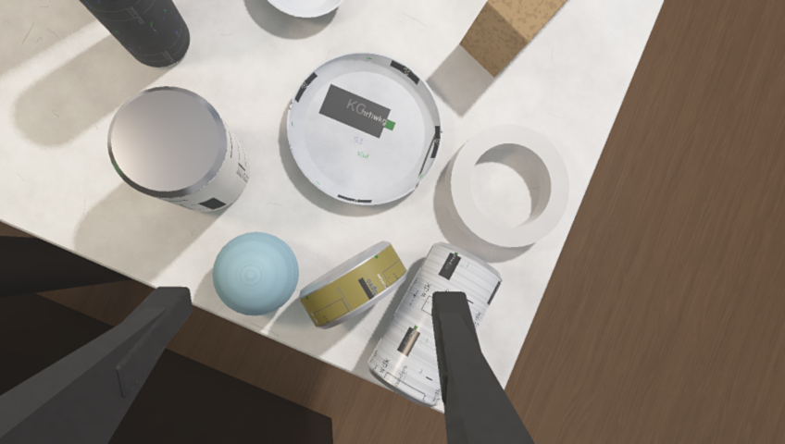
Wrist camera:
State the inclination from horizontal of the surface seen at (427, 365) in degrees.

about 3 deg

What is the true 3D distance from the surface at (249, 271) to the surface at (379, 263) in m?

about 0.095 meters

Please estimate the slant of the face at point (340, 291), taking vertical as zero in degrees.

about 73 deg

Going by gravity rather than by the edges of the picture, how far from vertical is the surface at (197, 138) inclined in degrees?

about 90 deg

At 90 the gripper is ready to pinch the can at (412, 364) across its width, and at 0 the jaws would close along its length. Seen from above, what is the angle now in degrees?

about 61 deg

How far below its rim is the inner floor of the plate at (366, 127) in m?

about 0.013 meters

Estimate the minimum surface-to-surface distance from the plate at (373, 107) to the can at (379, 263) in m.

about 0.035 meters

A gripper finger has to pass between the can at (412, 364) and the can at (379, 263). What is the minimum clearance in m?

about 0.010 meters

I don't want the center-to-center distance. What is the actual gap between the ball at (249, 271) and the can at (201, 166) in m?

about 0.031 meters

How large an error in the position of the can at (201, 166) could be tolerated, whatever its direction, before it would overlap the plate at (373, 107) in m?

about 0.037 meters

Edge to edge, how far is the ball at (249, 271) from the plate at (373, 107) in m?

about 0.055 meters

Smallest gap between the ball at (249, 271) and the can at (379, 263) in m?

about 0.005 meters

